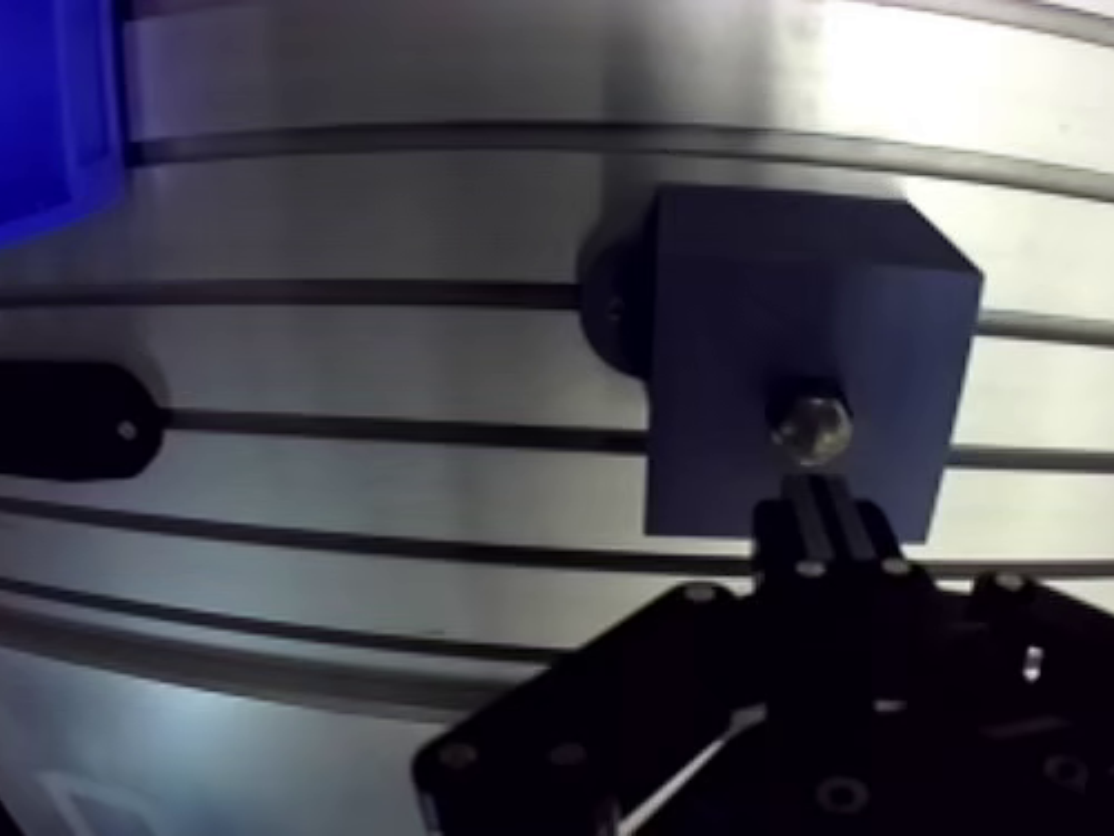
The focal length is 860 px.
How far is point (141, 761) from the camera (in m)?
0.364
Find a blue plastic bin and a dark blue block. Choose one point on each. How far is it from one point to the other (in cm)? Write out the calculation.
Blue plastic bin: at (32, 47), depth ≈ 21.4 cm
Dark blue block: at (814, 283), depth ≈ 18.4 cm
Offset in the image plane ≈ 27.0 cm
Depth offset = 21.4 - 18.4 = 3.0 cm
Total distance = sqrt(offset in the image plane^2 + depth offset^2) = sqrt(27.0^2 + 3.0^2) = 27.2 cm
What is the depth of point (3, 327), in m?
0.263
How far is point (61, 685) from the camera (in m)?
0.339
